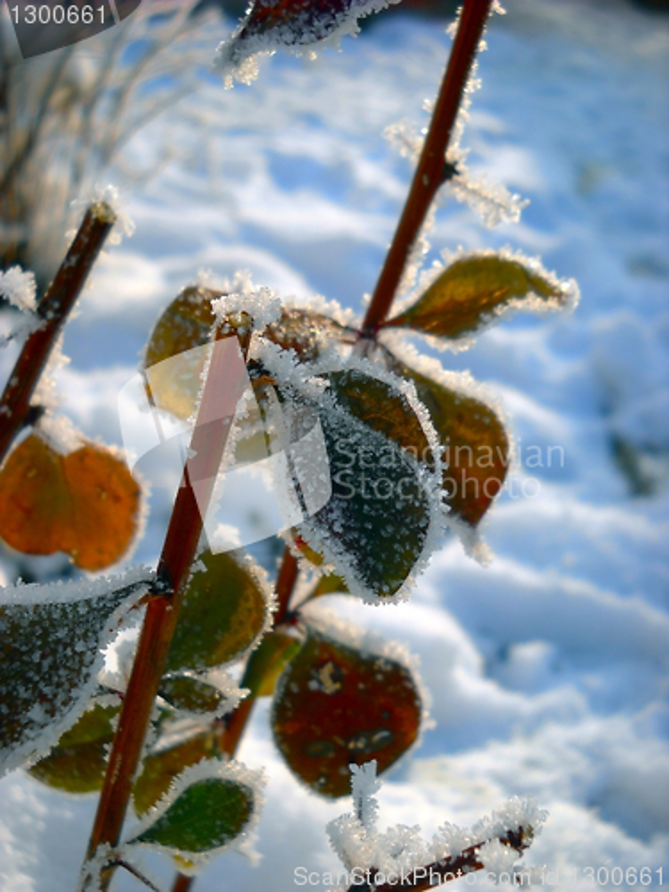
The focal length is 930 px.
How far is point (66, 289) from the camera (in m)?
0.133
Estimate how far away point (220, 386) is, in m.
0.096
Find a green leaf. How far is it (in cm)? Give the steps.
Location: (373, 486)
Opposite edges: (368, 373), (380, 596)
Span in the image = sqrt((380 - 368)^2 + (596 - 373)^2) = 223 px
Physical span ≈ 2.3 cm
Depth = focal length * physical span / span in the image = 930 * 2.3 / 223 = 9.6 cm
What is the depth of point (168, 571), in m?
0.105
